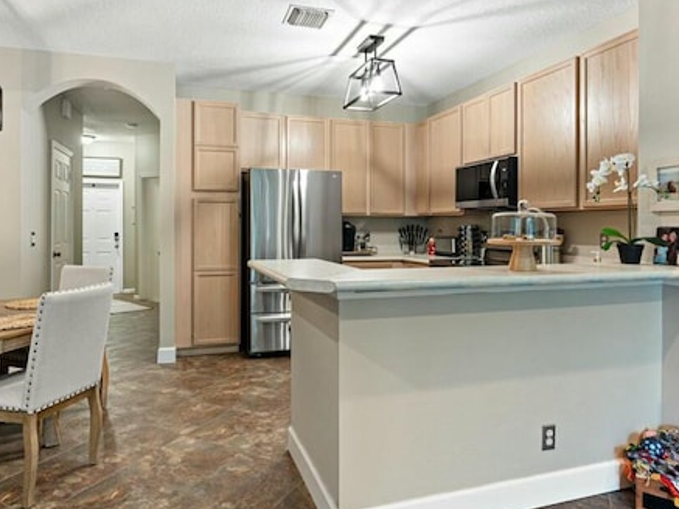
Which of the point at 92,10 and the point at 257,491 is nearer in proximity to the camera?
the point at 257,491

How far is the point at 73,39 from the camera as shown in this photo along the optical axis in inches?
145

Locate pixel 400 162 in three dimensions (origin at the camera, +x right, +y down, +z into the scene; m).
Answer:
(0.66, -1.02, 5.33)

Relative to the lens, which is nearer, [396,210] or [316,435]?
[316,435]

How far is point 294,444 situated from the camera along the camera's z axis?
2.55 meters

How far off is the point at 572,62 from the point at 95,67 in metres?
3.75

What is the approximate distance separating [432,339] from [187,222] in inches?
128

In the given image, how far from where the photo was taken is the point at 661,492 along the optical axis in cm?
212

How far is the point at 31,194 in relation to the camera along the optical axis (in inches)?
163

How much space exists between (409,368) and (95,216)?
806 centimetres

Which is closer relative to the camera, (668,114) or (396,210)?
(668,114)

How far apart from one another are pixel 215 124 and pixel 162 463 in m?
3.13

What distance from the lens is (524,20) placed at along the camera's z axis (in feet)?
11.2

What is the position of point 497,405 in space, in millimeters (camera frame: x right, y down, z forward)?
(670, 641, 2105)

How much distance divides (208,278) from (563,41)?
3644 mm

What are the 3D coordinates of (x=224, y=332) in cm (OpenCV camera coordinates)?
(-112, 76, 472)

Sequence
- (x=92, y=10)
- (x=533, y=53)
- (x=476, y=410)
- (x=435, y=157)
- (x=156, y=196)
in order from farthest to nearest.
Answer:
(x=156, y=196) > (x=435, y=157) > (x=533, y=53) > (x=92, y=10) > (x=476, y=410)

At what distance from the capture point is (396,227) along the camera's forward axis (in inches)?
227

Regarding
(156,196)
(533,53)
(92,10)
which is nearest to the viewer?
(92,10)

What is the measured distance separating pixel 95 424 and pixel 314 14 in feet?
9.31

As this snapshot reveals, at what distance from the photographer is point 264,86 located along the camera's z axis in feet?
16.3

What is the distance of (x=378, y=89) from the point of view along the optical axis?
3.30m

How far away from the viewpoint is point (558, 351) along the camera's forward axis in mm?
2190
